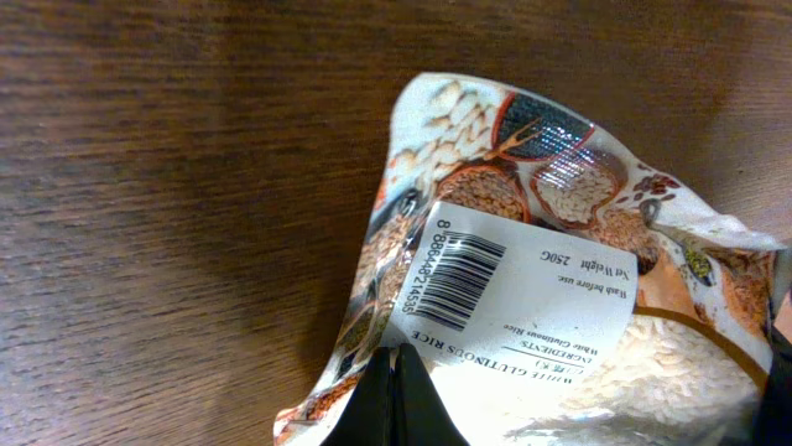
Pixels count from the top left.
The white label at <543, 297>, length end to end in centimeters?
5.2
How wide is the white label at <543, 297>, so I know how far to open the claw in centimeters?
3.4
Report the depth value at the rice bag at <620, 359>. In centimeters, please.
9.5
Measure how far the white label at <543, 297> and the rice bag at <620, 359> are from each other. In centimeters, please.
2.8
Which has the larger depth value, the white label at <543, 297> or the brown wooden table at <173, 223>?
white label
